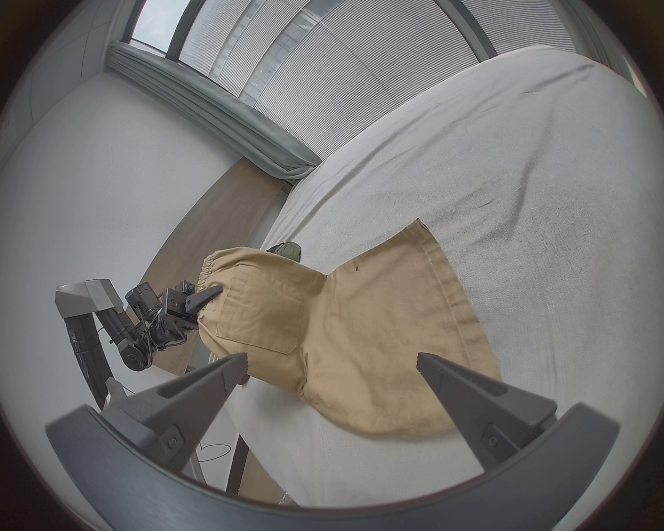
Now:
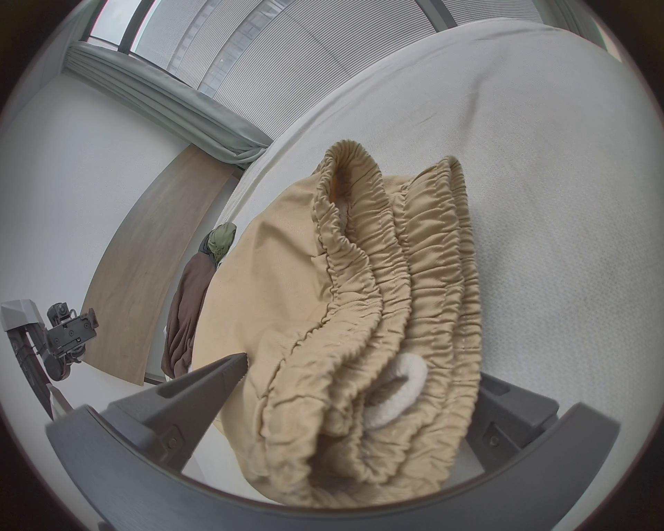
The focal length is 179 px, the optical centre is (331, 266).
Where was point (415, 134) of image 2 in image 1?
[477, 220]
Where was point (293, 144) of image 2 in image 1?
[355, 178]
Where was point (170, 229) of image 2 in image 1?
[223, 236]
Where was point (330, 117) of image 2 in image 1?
[393, 160]
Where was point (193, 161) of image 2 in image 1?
[245, 174]
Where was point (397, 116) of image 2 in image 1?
[462, 191]
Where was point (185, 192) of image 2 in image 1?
[238, 203]
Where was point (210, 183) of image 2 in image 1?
[261, 196]
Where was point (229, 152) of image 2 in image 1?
[280, 168]
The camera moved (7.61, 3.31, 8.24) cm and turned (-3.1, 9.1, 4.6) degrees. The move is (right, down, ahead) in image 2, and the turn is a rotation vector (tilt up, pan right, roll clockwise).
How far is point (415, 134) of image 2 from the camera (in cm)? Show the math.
In image 1: (477, 220)
Lens distortion: too large to triangulate
Depth by eye ≈ 12.9 cm
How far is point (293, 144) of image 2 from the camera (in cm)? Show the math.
In image 1: (355, 178)
Lens distortion: too large to triangulate
Depth by eye ≈ 45.8 cm
